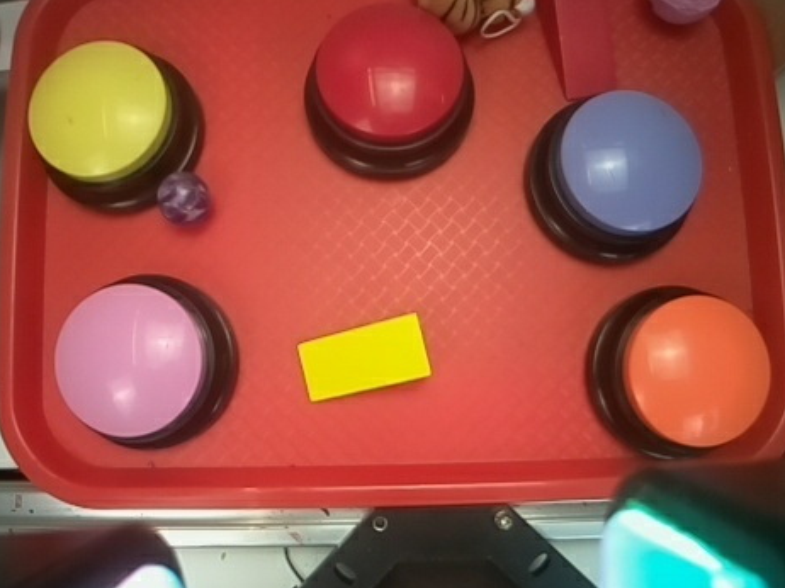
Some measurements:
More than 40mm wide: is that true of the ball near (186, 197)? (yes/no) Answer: no
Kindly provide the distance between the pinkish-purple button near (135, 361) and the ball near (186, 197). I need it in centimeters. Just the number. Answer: 7.9
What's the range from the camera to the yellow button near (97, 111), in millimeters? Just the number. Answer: 251
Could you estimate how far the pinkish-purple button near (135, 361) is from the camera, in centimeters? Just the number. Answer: 24.9
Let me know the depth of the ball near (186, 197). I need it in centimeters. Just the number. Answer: 25.9
